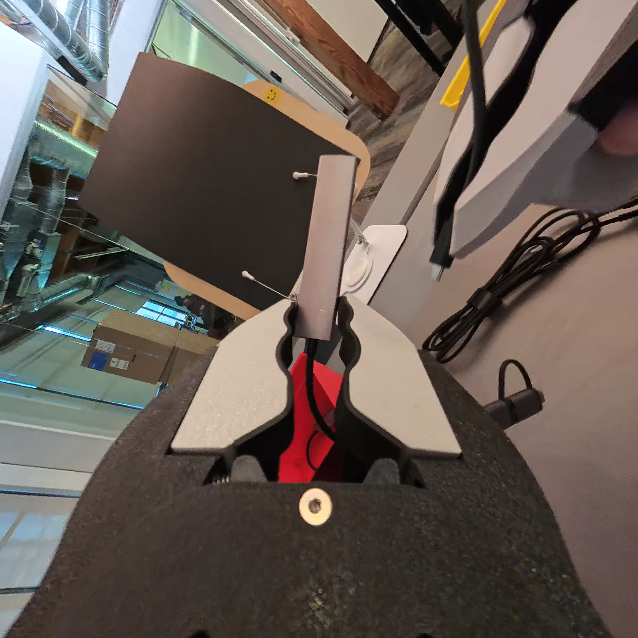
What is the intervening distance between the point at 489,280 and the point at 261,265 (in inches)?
12.62

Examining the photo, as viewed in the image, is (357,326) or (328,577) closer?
(328,577)

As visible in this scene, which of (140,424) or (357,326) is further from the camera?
(357,326)

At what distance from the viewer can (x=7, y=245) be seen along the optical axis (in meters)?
2.674

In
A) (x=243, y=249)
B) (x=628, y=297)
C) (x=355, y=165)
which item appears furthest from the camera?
(x=243, y=249)

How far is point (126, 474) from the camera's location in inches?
2.25

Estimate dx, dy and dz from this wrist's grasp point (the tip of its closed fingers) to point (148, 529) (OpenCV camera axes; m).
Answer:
(-0.028, 0.045, -0.098)

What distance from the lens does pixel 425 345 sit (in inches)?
12.87

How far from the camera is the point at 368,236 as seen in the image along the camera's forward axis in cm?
59.3

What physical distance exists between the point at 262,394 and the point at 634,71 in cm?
13.4

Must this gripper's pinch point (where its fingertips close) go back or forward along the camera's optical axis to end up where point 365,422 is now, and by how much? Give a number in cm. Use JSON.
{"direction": "back", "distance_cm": 7.5}

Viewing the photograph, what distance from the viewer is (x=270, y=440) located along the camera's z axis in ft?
0.228

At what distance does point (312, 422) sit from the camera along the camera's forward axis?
1.516 feet

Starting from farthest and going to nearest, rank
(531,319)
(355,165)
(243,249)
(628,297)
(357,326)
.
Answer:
(243,249) > (531,319) > (628,297) > (355,165) > (357,326)

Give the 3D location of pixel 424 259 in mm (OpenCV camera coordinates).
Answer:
(165, -94, 421)

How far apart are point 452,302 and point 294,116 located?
361 millimetres

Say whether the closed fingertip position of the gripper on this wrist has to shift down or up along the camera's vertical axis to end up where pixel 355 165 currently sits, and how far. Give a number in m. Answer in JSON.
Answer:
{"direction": "up", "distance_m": 0.076}

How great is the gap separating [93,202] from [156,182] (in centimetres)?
13.5

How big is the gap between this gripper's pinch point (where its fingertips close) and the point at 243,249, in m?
0.334

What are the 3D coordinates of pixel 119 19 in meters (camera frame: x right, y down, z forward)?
(-2.048, -3.080, 2.752)

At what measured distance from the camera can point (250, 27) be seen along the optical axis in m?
3.528

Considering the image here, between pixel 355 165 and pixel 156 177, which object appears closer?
pixel 355 165

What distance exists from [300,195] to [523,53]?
0.350 meters

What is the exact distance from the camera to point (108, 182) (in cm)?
46.7

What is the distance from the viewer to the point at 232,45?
314.1cm

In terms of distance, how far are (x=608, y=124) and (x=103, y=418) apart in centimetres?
386.6

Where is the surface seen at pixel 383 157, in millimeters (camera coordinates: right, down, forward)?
(589, -1483, 2450)
